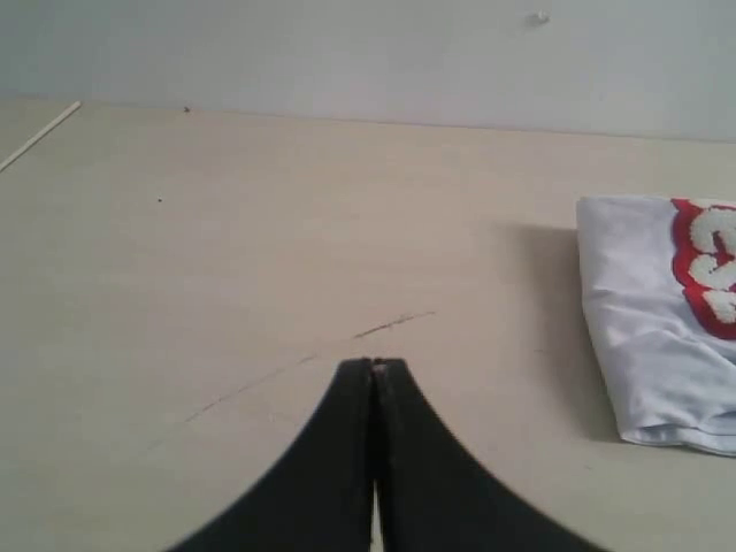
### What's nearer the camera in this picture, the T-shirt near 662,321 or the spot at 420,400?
spot at 420,400

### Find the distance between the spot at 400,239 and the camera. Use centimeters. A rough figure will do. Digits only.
47

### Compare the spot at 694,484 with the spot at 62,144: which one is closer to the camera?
spot at 694,484

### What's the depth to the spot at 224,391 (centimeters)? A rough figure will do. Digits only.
34

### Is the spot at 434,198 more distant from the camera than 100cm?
No

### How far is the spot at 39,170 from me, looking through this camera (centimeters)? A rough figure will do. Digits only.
54

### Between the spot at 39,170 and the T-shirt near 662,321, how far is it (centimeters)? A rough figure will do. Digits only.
54

